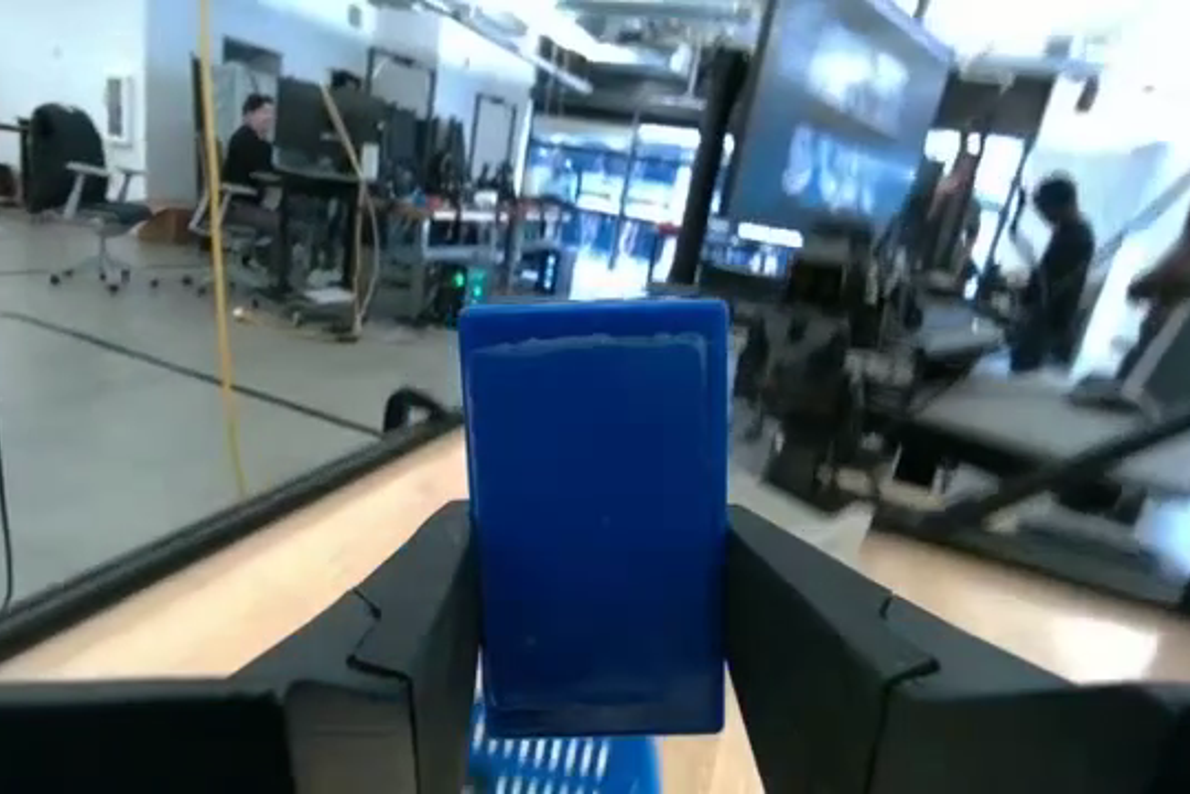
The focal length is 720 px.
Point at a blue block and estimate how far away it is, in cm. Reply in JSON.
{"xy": [600, 519], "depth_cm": 9.3}
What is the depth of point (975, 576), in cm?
67.6
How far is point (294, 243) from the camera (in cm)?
440.6
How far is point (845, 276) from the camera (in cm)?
56.9
